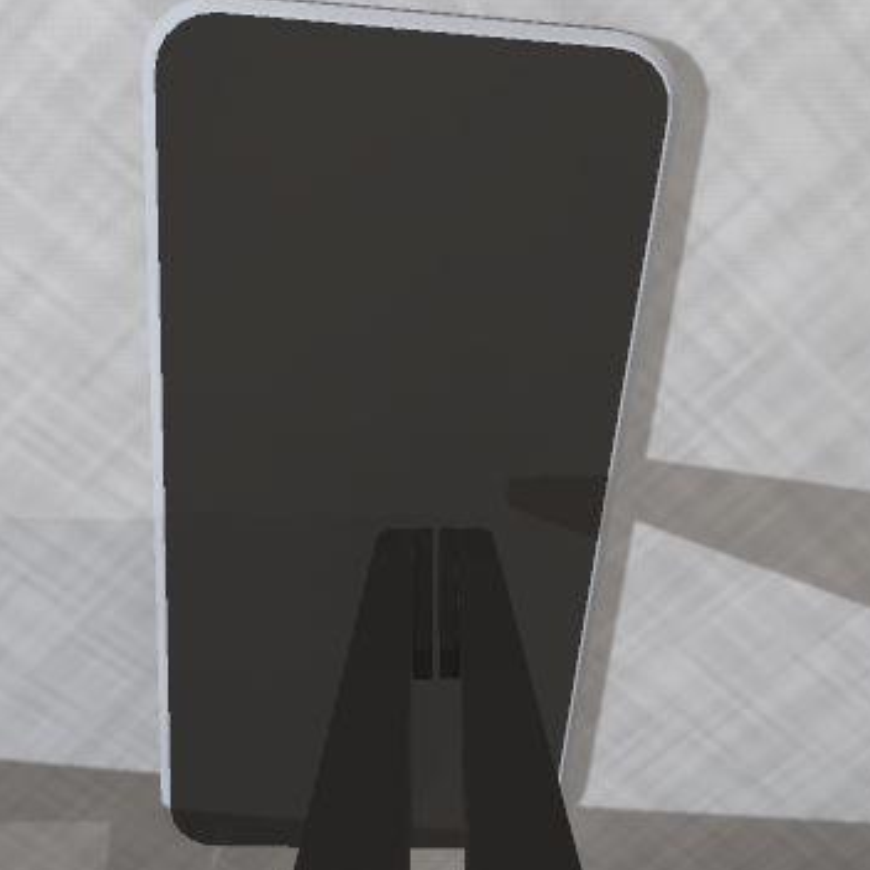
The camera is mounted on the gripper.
[request] With a tolerance of 2 in, is the gripper pointed at the phone? (Y/N)
[reply] Y.
[request] State the lateral offset of the surface at (337,273) with respect to the gripper tips. Use inches.
[reply] It comes to 0.5 in to the left.
[request] Determine if the end effector, advanced 2 in along its pointing direction, would still be short of the phone. (Y/N)
[reply] N.
[request] In the gripper's camera frame: up or down to point at the surface at (337,273)?
[reply] Up, in the camera frame.
[request] Along the approach axis only, how far from the fingertips to the surface at (337,273)? Use inches.
[reply] I'd say 0.8 in.
